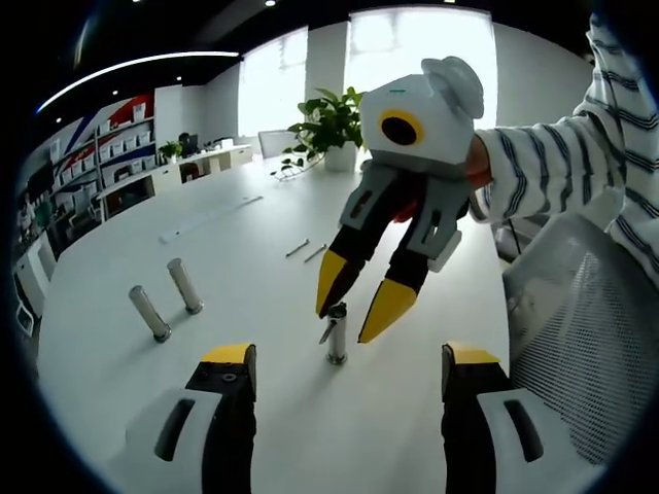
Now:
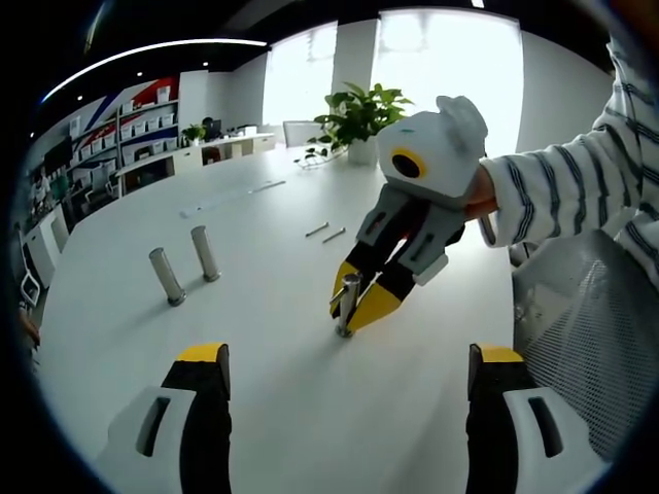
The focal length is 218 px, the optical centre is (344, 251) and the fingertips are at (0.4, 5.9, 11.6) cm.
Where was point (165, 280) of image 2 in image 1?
[148, 317]
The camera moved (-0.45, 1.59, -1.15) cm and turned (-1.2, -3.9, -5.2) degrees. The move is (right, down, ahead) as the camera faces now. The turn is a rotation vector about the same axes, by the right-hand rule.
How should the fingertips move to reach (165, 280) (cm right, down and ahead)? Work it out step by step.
Same point in image 1: (148, 317)
Lens distortion: too large to triangulate
Depth ≈ 17.0 cm
Right of the camera ≈ -18.7 cm
Down from the camera ≈ 3.0 cm
Offset = (right, down, depth) - fingertips = (-18.7, 3.0, 17.0) - (0.4, 5.9, 11.6) = (-19.1, -2.9, 5.4) cm
Is that point where the fingertips would close? no
